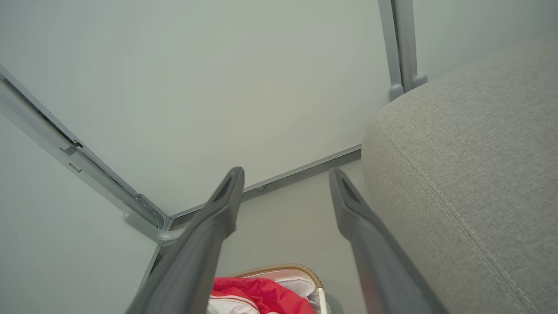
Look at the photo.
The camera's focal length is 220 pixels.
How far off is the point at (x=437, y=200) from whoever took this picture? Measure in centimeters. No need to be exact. Maybe 23 centimeters.
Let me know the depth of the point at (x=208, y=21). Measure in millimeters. I'd say 517 millimeters.
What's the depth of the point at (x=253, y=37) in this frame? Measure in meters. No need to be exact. Maybe 0.54 meters.
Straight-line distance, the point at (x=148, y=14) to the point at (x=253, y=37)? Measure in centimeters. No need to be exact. approx 26 centimeters
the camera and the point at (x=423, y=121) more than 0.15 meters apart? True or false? True
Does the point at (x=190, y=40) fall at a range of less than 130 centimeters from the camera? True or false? True
